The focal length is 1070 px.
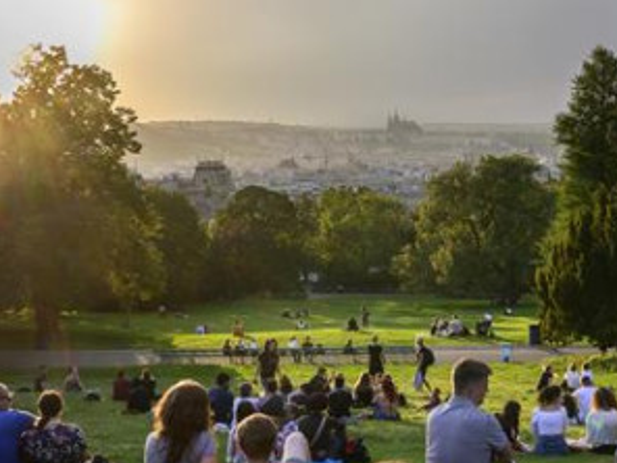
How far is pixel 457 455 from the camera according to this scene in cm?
954

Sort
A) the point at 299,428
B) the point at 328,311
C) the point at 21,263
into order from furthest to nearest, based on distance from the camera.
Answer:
the point at 328,311
the point at 21,263
the point at 299,428

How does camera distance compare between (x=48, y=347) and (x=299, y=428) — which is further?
(x=48, y=347)

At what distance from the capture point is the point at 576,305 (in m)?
40.0

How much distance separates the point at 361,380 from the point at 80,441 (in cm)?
1427

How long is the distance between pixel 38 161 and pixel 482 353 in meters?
20.1

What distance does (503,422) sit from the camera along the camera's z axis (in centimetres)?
1564

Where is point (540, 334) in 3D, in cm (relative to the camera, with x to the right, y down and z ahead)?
(987, 438, 4482)

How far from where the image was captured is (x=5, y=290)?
1630 inches

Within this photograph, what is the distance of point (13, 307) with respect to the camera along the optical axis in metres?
43.4

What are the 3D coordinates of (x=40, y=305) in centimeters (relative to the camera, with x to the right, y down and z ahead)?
(-1127, 315, 4563)

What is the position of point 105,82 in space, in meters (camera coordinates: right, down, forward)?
(-8.94, -6.55, 48.16)

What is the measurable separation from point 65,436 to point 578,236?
31848mm

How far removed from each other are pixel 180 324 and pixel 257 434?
58.2m

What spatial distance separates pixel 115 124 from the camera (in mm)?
47949

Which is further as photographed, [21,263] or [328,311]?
[328,311]

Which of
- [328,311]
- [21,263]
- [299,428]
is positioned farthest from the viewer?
[328,311]

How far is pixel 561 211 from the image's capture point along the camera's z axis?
210ft

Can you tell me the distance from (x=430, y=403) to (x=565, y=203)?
4045cm

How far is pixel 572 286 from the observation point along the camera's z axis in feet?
131

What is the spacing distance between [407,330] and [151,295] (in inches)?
564

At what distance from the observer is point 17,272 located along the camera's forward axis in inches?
1627
